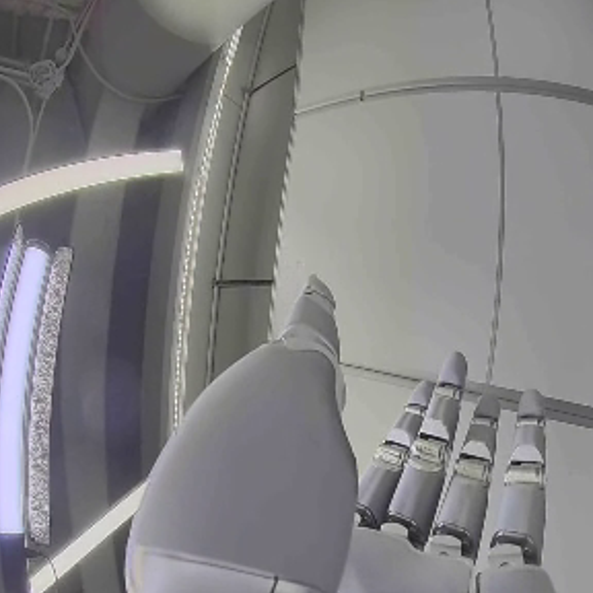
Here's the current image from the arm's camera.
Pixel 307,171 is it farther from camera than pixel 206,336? No.
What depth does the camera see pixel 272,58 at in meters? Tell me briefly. 1.99 meters, roughly.
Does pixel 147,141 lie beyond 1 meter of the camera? Yes.
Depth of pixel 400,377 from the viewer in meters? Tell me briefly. Pixel 400,377 sits about 0.88 meters away.
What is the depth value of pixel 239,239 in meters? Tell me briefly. 1.99 meters.
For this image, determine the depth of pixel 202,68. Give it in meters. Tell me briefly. Roughly 1.98 meters from the viewpoint.
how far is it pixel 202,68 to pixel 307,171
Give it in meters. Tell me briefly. Close to 1.50 meters.
